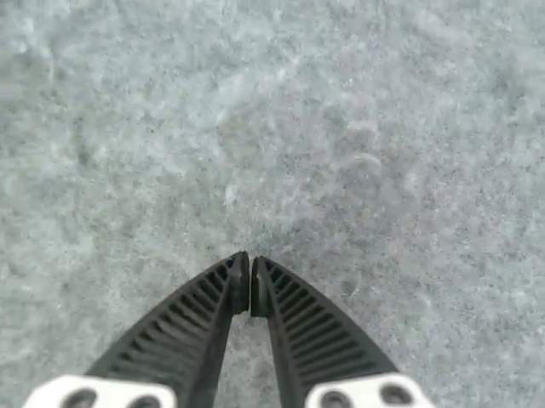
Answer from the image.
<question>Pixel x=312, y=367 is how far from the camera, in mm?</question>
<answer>84 mm</answer>
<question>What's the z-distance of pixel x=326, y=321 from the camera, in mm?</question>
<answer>99 mm</answer>
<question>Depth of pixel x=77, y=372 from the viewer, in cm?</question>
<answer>13.8 cm</answer>
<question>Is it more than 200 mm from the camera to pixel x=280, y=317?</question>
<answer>no</answer>
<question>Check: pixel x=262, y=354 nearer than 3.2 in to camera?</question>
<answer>no</answer>
